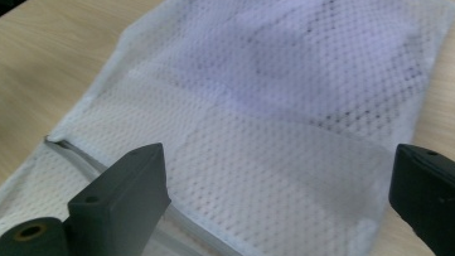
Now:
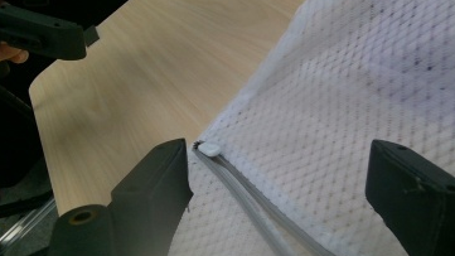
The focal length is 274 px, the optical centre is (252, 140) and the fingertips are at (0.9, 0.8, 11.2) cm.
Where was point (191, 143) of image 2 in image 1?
[41, 137]
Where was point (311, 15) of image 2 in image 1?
[132, 38]
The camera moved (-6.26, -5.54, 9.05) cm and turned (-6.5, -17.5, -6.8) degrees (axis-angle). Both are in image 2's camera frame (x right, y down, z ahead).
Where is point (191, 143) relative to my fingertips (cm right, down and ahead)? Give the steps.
In image 1: (41, 137)
Lens distortion: small
With the camera's turn undone = (41, 137) rotated by (6.5, 17.5, 6.8) degrees = (153, 92)
Shift in y = 92 - 143 = -51 px
Pixels from centre = 92 - 140 = -48 px
Depth = (focal length × move down - pixels from centre × move ahead) / shift = (274 × (-5.54) - (-48) × 9.05) / (-51) = (-1517.96 - (-434.4)) / (-51) = -1083.56 / (-51) = 21.2 cm
Right of the camera = (x - centre x) × depth / focal length = (191 - 252) × 21.2 / 274 = -4.7 cm
Down from the camera = (y - centre y) × depth / focal length = (143 - 140) × 21.2 / 274 = 0.2 cm
Offset = (right, down, depth) - fingertips = (-4.7, 0.2, 21.2) - (0.9, 0.8, 11.2) = (-5.6, -0.6, 10.0) cm
Would the fingertips close on that exact spot? no
